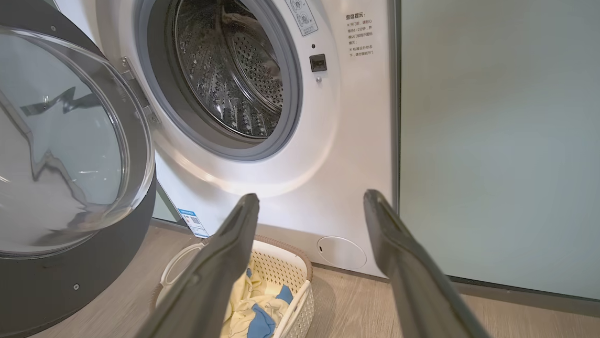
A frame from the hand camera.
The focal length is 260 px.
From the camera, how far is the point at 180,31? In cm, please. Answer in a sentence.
From the lens, the point at 180,31 is about 50.1 cm away.
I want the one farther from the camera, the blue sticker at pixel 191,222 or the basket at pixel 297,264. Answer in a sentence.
Between the basket at pixel 297,264 and the blue sticker at pixel 191,222, the one that lies farther from the camera is the blue sticker.
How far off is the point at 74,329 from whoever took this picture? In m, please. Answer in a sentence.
Relative to the camera, the point at 74,329 sits at a depth of 0.657 m.
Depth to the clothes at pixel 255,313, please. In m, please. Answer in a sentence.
The range from the camera to the clothes at pixel 255,313 is 0.476 m.
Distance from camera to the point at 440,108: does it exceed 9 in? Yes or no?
yes
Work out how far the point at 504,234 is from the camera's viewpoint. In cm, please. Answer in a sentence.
The point at 504,234 is at a depth of 36.6 cm.
